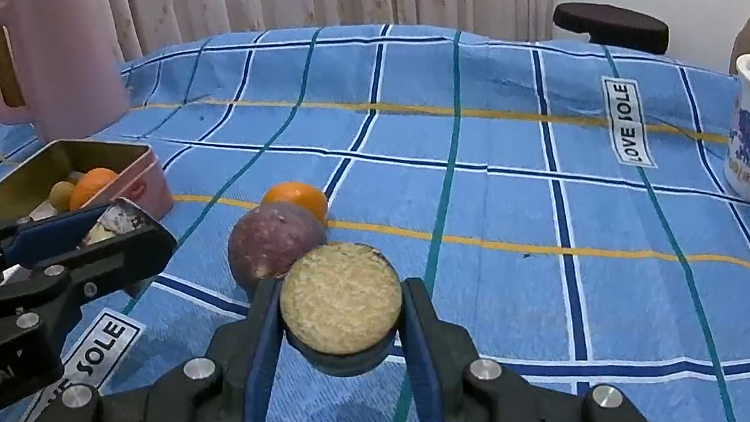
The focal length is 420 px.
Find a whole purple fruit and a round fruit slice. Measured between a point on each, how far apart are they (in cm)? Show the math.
Whole purple fruit: pixel (274, 241), depth ≈ 18.4 cm
Round fruit slice: pixel (342, 300), depth ≈ 10.8 cm
Offset across the image ≈ 3.0 cm
Depth offset = 18.4 − 10.8 = 7.6 cm
Straight-line distance = √(offset across the image² + depth offset²) = √(3.0² + 7.6²) = 8.2 cm
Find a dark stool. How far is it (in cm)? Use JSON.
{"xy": [611, 24], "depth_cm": 147.7}
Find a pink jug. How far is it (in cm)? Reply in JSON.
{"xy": [56, 48], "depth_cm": 39.5}
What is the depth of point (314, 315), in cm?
10.5
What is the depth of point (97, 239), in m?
0.140
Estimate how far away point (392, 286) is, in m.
0.110
